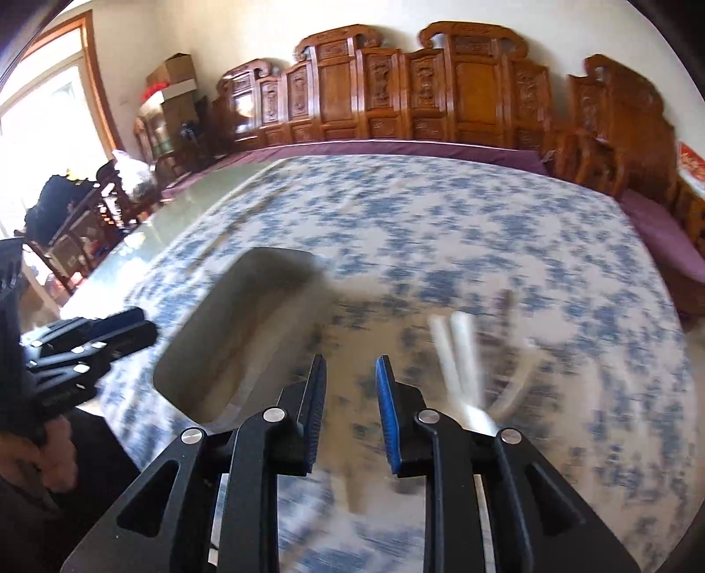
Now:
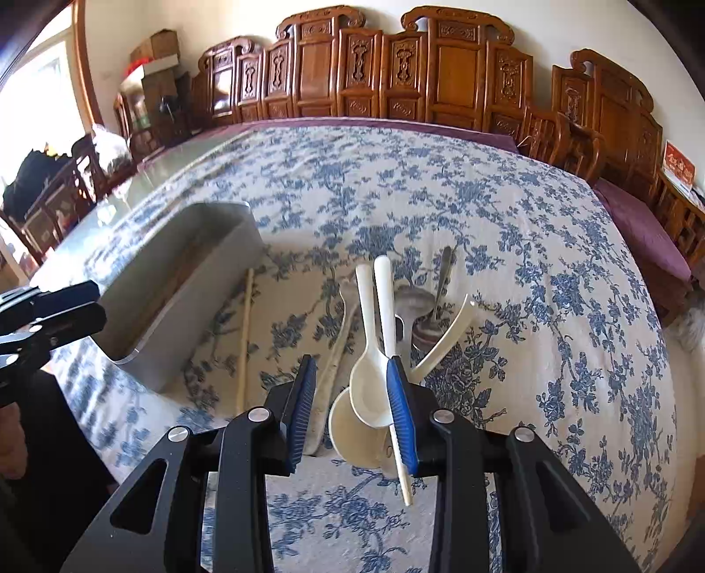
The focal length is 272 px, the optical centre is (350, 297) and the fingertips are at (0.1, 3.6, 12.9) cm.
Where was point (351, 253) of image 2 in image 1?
[419, 300]
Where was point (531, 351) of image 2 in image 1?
[580, 384]
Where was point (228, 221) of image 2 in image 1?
[297, 269]
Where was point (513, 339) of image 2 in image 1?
[566, 375]
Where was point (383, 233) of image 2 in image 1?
[446, 278]
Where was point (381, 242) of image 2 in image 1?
[446, 288]
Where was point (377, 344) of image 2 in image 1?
[461, 394]
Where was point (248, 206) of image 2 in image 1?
[310, 250]
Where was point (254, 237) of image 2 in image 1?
[329, 287]
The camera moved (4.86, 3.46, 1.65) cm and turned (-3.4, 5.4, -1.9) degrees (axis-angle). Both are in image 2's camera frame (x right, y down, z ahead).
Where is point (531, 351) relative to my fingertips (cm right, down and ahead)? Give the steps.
In image 1: (580, 384)
Lens distortion: too large to triangulate
Depth ≈ 19.5 cm
Right of the camera ≈ 15.7 cm
Down from the camera ≈ 4.6 cm
From the fingertips = (right, down, depth) − fingertips = (15.7, 4.6, 19.5) − (0.1, 3.6, 12.9) = (15.6, 1.0, 6.6) cm
Would the fingertips close on that exact spot? no
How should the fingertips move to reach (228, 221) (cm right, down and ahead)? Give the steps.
In image 1: (297, 269)
Lens distortion: too large to triangulate
Depth ≈ 29.6 cm
Right of the camera ≈ -14.8 cm
Down from the camera ≈ -9.2 cm
From the fingertips = (right, down, depth) − fingertips = (-14.8, -9.2, 29.6) − (0.1, 3.6, 12.9) = (-14.9, -12.8, 16.7) cm
Would the fingertips close on that exact spot? no
